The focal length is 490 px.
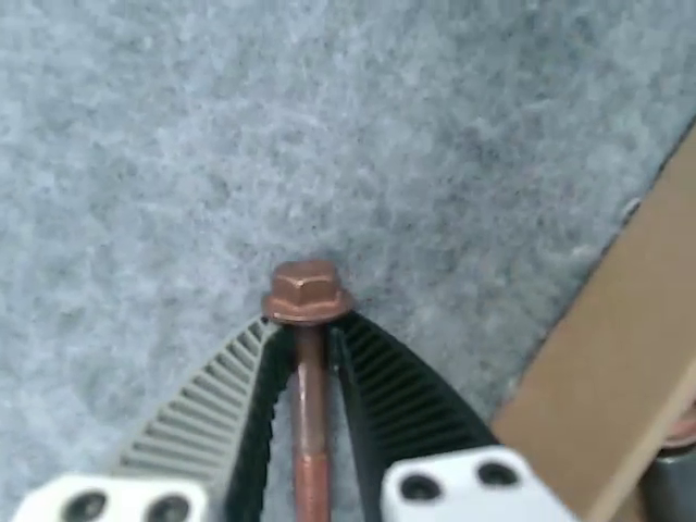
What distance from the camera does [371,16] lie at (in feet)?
0.324

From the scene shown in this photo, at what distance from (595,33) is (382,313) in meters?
0.076

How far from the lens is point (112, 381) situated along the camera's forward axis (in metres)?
0.108

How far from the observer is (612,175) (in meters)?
0.112

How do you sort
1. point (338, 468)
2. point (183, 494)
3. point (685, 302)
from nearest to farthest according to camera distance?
point (183, 494) → point (685, 302) → point (338, 468)

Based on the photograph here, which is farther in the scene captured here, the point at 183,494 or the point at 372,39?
the point at 372,39

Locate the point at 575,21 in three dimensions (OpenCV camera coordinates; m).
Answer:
(0.048, -0.051, 0.104)

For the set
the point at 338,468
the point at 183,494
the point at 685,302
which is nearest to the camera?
the point at 183,494

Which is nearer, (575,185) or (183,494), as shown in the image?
(183,494)

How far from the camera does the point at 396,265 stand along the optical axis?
11.0 cm

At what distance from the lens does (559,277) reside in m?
0.116

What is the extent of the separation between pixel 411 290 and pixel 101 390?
72 millimetres

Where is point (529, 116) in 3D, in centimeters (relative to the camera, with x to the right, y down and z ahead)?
(4.0, -3.2, 10.7)

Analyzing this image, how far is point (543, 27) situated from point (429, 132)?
0.104 feet

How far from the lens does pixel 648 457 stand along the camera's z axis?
0.087 metres

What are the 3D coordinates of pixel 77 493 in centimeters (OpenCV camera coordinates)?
(-3.8, 3.2, 6.9)

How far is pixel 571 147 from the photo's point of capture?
0.109 metres

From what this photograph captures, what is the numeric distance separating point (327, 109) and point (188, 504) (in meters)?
0.075

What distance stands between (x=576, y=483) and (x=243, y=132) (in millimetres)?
96

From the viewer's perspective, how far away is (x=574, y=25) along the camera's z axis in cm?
10.4

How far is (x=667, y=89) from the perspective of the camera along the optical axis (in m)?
0.109

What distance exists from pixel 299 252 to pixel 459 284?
3.7 cm

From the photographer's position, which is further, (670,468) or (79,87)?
(670,468)
